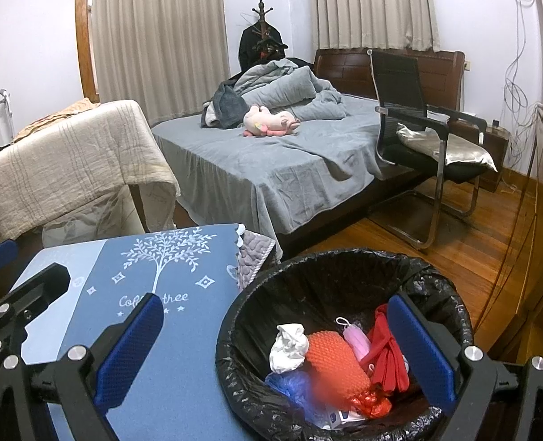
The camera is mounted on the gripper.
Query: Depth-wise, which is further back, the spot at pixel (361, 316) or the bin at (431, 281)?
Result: spot at pixel (361, 316)
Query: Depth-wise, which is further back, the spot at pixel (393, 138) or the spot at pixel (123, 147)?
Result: spot at pixel (393, 138)
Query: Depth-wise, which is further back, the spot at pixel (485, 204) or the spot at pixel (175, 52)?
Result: spot at pixel (175, 52)
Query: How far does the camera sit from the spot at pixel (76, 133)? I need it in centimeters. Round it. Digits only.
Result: 65
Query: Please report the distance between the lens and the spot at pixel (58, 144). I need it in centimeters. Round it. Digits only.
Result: 63
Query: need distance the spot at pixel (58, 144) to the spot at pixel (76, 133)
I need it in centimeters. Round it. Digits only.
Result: 7
